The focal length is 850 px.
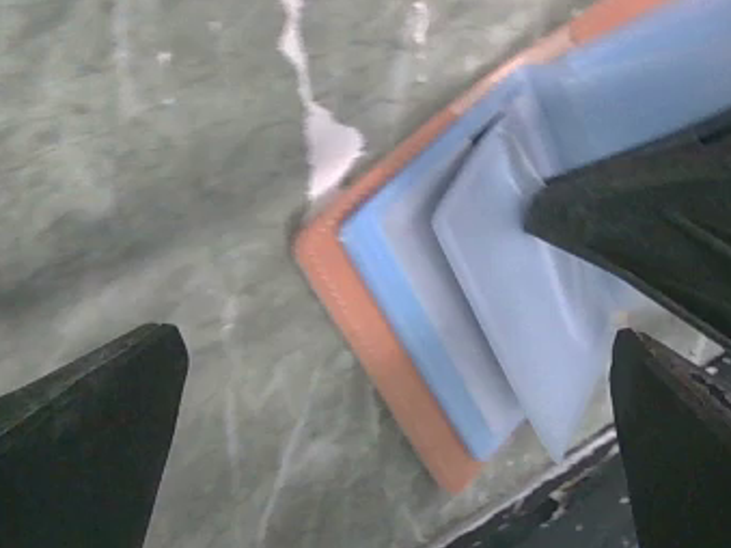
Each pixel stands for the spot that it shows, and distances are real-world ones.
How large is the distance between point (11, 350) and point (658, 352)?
0.131m

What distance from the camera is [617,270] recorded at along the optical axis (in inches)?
8.45

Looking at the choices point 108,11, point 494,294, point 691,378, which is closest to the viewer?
point 691,378

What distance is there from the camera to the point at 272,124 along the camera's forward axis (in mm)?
201

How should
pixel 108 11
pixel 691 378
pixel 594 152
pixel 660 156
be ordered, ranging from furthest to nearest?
pixel 594 152 > pixel 660 156 > pixel 108 11 > pixel 691 378

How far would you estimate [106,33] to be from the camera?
0.575 ft

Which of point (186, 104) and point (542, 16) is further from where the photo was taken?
point (542, 16)

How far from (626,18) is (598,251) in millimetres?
82

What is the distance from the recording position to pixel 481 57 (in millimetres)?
228

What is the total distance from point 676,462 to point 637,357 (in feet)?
0.077

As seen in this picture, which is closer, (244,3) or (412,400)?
(244,3)

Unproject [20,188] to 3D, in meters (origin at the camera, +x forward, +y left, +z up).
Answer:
(0.175, 0.069, 0.017)

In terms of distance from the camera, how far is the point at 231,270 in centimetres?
20.5

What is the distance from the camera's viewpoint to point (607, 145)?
0.241 meters

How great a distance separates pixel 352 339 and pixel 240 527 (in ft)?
0.188

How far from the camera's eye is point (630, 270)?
212 millimetres

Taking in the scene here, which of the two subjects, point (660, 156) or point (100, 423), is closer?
point (100, 423)

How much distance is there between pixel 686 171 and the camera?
0.189m

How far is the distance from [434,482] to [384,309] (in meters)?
0.065

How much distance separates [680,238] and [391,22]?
8.9 cm

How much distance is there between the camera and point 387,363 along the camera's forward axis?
0.236 metres

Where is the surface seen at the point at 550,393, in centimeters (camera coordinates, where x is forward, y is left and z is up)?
(24.1, -5.4, -3.4)

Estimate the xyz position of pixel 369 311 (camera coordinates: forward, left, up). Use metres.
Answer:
(0.228, -0.002, -0.010)
